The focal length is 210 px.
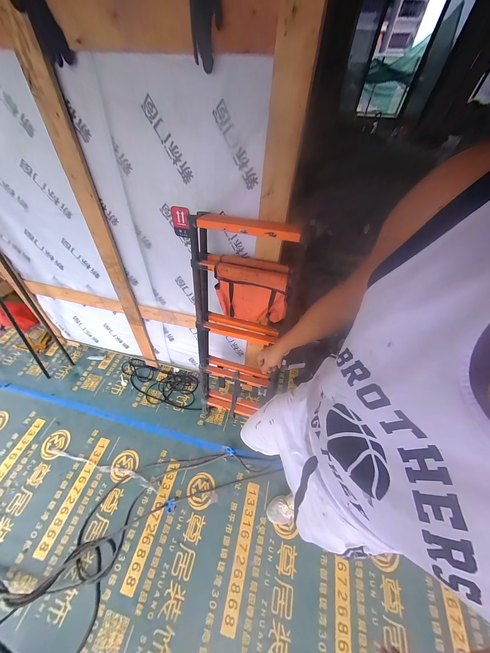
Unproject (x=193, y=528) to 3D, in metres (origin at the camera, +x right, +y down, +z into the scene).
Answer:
(-0.269, 1.048, 1.111)

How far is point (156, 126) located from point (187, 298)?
66.0 cm

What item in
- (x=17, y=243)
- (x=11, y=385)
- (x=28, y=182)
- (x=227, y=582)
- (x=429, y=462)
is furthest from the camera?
(x=11, y=385)

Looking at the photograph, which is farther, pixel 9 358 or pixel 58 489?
pixel 9 358

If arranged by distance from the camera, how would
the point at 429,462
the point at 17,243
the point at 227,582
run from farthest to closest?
the point at 17,243
the point at 227,582
the point at 429,462

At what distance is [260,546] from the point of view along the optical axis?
1071 mm

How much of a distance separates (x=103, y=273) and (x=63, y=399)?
3.196ft

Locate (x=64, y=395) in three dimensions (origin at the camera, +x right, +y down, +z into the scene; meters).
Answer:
(-1.238, 0.476, 1.466)

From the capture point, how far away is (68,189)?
860 millimetres

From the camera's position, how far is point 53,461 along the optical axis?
124.5 centimetres

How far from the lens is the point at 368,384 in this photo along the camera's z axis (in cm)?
23.6

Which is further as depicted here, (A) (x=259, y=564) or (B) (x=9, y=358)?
(B) (x=9, y=358)

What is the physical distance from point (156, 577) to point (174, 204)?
166.2 centimetres

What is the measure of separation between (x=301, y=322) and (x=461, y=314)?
1.344 ft

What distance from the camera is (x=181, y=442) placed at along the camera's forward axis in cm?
132.3

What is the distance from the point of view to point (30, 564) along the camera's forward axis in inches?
39.35

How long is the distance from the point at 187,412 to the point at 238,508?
60.3 cm

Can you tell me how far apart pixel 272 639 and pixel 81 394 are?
161.9cm

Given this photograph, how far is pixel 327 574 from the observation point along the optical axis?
1012 mm

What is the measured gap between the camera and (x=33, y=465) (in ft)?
4.045

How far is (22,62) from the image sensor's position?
0.617 m

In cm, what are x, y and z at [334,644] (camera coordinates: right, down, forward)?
(38.0, 134.2, 90.3)

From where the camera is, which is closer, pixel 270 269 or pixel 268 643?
pixel 270 269
